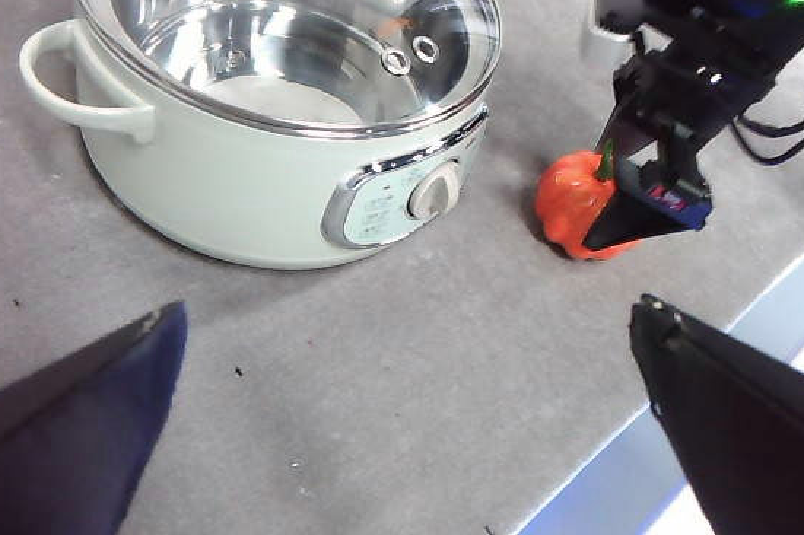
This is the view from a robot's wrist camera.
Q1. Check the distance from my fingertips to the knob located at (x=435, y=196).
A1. 0.24 m.

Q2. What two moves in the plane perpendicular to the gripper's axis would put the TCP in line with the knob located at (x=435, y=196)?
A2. 0.01 m right and 0.06 m down.

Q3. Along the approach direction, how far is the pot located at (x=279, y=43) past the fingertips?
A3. 0.38 m.

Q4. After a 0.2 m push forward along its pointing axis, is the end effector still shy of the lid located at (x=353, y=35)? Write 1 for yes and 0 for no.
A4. 1

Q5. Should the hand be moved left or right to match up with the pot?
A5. Left.

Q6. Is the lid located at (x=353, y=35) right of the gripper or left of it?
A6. Left.

